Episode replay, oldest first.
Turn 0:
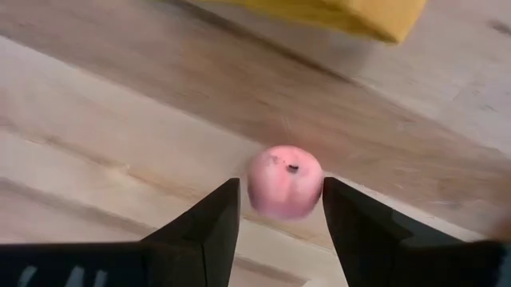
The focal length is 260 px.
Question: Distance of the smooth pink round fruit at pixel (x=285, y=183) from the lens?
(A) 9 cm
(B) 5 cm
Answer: A

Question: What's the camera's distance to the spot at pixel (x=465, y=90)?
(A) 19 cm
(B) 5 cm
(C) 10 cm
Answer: C

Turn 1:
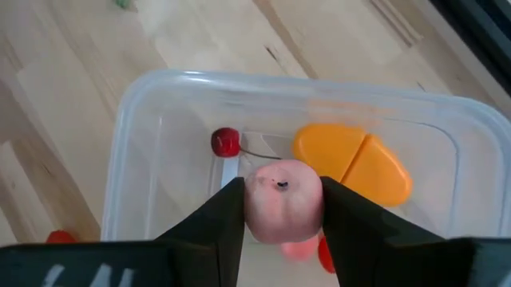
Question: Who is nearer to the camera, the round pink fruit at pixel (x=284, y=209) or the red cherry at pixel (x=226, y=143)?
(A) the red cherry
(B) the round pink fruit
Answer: B

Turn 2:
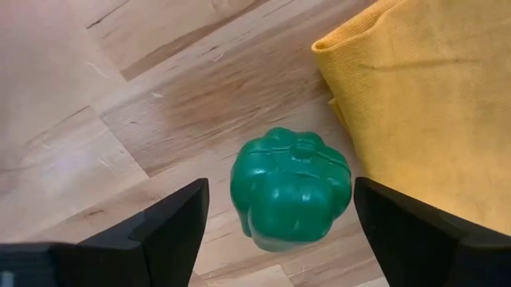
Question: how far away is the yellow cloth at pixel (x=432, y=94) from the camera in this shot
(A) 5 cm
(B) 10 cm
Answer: B

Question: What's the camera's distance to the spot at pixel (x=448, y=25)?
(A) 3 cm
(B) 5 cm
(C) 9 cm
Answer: C

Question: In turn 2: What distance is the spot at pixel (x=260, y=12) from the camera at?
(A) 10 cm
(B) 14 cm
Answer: A

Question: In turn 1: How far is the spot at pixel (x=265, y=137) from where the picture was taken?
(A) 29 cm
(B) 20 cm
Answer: B

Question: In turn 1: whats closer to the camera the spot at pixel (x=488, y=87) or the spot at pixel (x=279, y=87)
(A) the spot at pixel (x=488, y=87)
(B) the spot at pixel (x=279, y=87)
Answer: B

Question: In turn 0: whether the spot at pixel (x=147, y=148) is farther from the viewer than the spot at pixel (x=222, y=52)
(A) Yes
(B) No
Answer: A

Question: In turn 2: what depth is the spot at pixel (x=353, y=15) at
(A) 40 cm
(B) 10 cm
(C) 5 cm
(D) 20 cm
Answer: B

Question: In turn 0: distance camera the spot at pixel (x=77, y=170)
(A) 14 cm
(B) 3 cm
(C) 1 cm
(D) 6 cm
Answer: A

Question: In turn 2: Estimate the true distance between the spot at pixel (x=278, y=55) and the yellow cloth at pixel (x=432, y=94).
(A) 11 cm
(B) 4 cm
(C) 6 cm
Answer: C

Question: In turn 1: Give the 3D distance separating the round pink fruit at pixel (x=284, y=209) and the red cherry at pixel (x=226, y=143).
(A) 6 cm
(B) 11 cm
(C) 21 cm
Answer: B

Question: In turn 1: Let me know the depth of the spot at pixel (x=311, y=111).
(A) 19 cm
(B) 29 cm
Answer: A

